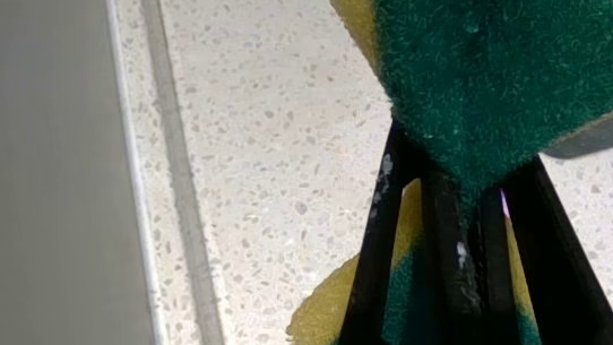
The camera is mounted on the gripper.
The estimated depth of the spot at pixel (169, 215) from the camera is 29 centimetres.
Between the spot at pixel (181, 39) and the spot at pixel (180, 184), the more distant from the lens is the spot at pixel (181, 39).
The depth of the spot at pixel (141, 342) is 26 centimetres.
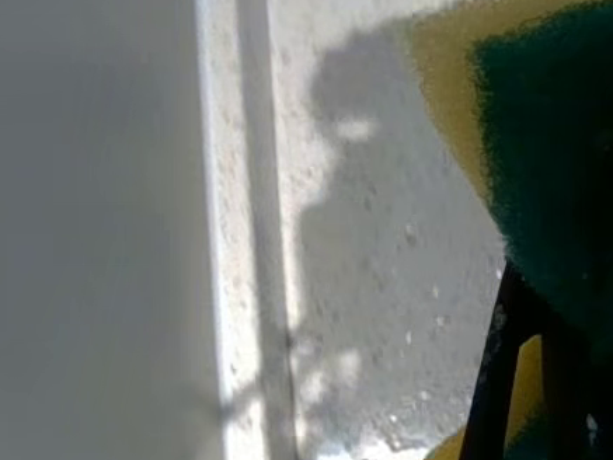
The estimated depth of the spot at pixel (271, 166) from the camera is 40 centimetres.
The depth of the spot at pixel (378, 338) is 39 centimetres.
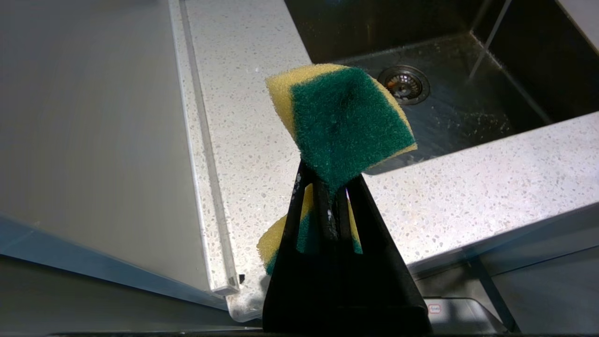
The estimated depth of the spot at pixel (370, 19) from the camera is 64 centimetres.
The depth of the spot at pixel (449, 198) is 32 centimetres.
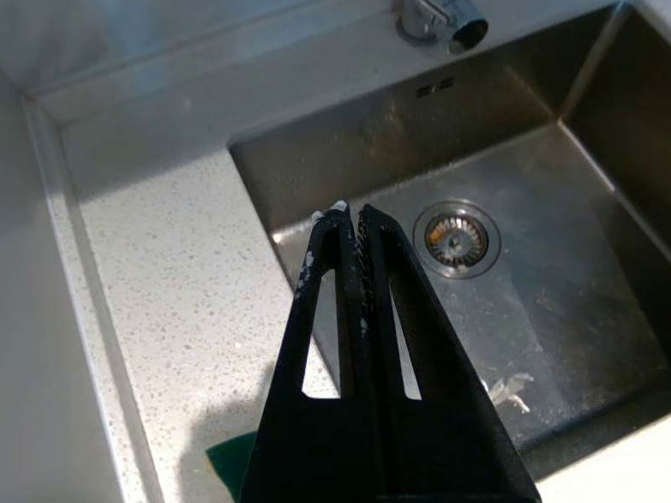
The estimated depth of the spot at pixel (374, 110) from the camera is 63 centimetres.
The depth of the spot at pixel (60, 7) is 48 centimetres.
